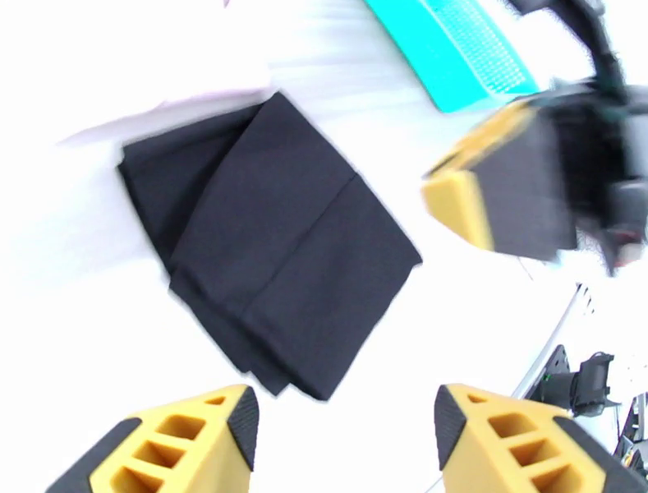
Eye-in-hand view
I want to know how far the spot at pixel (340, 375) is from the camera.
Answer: 297 mm
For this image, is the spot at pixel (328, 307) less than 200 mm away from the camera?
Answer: no
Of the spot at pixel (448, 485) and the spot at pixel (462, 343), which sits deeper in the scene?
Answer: the spot at pixel (462, 343)
